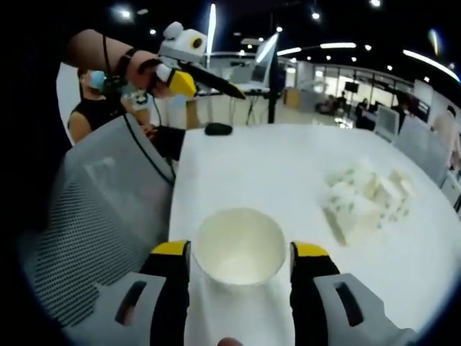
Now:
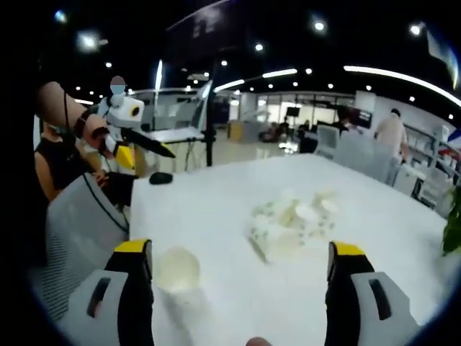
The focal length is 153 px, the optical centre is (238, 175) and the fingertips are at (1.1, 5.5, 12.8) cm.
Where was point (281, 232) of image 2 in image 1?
[369, 207]
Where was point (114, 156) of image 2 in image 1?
[167, 85]
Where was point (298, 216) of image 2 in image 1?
[385, 190]
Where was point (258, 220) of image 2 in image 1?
[340, 188]
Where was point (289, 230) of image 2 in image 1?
[375, 205]
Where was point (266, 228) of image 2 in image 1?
[352, 198]
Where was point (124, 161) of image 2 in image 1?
[182, 85]
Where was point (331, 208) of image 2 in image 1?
[410, 191]
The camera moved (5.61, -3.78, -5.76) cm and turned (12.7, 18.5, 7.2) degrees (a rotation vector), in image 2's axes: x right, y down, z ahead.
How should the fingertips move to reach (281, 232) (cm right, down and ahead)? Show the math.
Match in image 1: (369, 207)
Lens distortion: too large to triangulate
Depth by eye ≈ 24.0 cm
Right of the camera ≈ 7.3 cm
Down from the camera ≈ 9.7 cm
Offset = (right, down, depth) − fingertips = (7.3, 9.7, 24.0) − (1.1, 5.5, 12.8) = (6.2, 4.2, 11.2) cm
Between the fingers? no
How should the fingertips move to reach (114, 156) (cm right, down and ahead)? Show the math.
Match in image 1: (167, 85)
Lens distortion: too large to triangulate
Depth by eye ≈ 20.4 cm
Right of the camera ≈ -22.1 cm
Down from the camera ≈ -3.5 cm
Offset = (right, down, depth) − fingertips = (-22.1, -3.5, 20.4) − (1.1, 5.5, 12.8) = (-23.2, -9.0, 7.6) cm
Between the fingers? no
